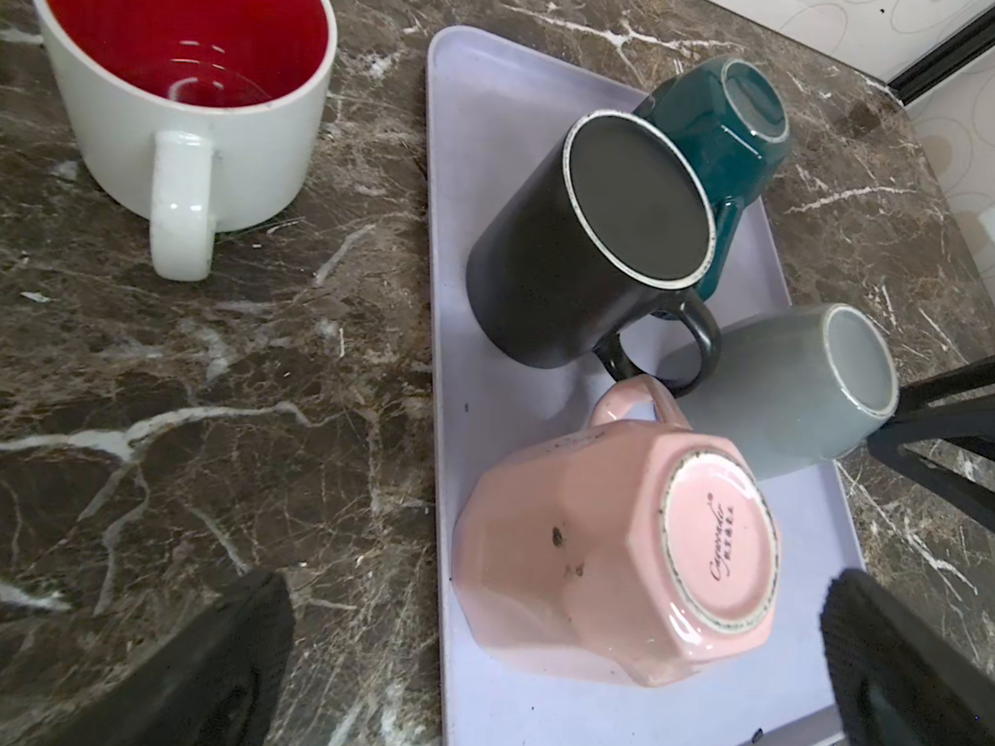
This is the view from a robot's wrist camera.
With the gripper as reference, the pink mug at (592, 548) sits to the right.
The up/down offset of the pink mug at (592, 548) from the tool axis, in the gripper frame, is 1.7 in down.
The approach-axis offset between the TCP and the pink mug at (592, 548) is 1.9 in.
